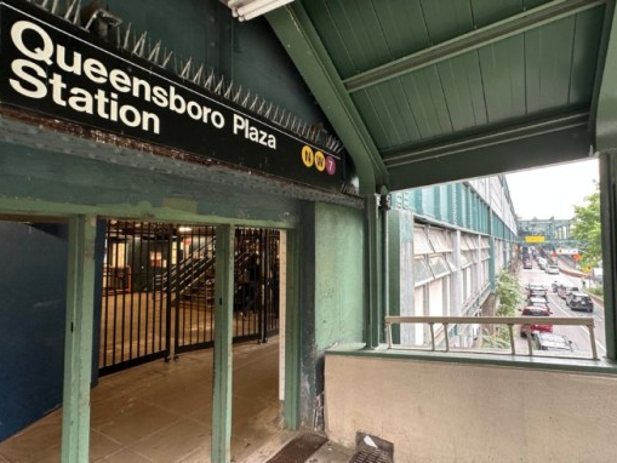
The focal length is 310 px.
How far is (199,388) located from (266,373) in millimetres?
1059

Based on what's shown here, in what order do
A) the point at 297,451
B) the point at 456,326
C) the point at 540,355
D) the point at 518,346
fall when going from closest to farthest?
the point at 540,355 < the point at 297,451 < the point at 456,326 < the point at 518,346

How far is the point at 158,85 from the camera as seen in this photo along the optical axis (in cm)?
187

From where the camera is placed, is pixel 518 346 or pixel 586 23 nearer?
pixel 586 23

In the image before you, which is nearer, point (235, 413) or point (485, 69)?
point (485, 69)

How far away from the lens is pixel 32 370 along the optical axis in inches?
160

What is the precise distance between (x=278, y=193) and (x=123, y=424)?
325 centimetres

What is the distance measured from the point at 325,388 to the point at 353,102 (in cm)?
321

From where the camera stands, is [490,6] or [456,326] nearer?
[490,6]

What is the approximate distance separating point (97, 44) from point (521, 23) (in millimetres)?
2793

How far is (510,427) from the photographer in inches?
96.8

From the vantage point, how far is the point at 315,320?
3.54m

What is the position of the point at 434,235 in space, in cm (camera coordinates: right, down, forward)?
(370, 13, 845)

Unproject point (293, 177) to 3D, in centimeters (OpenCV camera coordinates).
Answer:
(-10, -46, 269)

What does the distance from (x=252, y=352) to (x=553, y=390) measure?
5508 mm

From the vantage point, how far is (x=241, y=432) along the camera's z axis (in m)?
3.61

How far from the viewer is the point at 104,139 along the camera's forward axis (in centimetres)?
170

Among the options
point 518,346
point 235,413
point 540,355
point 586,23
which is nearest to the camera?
point 586,23

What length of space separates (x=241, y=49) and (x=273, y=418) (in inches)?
159

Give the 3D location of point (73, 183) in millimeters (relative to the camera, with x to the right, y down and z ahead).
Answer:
(-1360, -283, 2030)

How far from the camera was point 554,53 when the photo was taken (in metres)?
2.30

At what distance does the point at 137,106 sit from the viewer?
5.83 feet

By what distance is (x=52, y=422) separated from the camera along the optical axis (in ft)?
13.4
